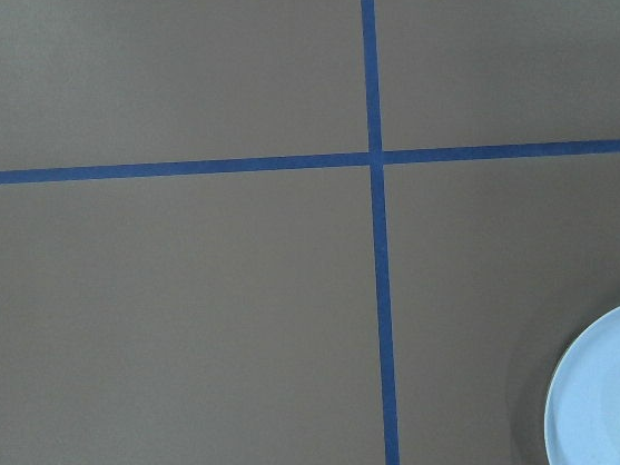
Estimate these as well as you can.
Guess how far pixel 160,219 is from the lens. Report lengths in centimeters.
approximately 39 centimeters
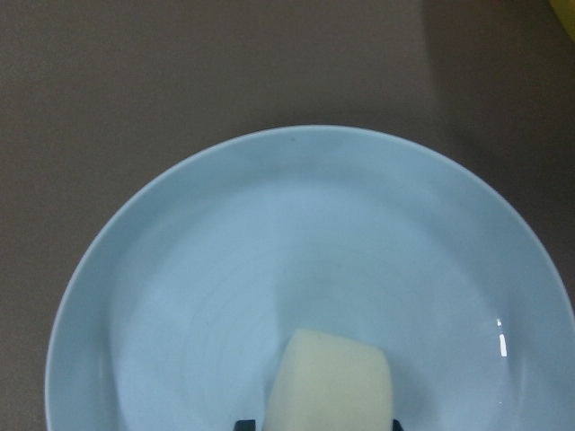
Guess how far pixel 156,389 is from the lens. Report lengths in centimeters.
approximately 16 centimeters
